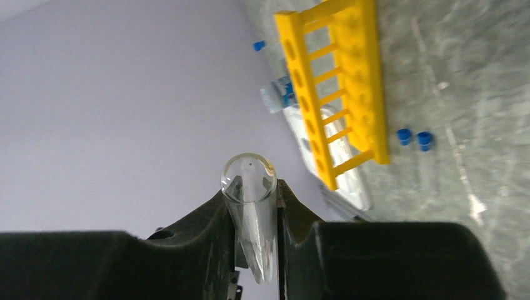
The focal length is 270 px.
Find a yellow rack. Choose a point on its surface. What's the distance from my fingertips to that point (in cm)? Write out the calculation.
Where the fingertips would meet: at (259, 182), depth: about 14.9 cm
Yellow rack: at (348, 18), depth: about 28.8 cm
Ahead = object depth - fingertip depth = 28.8 - 14.9 = 13.9 cm
Right of the fingertips: about 9.0 cm
Down from the fingertips: about -15.8 cm
Straight-line distance = sqrt(ahead^2 + right^2 + down^2) = sqrt(13.9^2 + 9.0^2 + (-15.8)^2) = 22.9 cm
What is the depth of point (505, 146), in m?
0.207
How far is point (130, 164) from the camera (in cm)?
69.2
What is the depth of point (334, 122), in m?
0.455
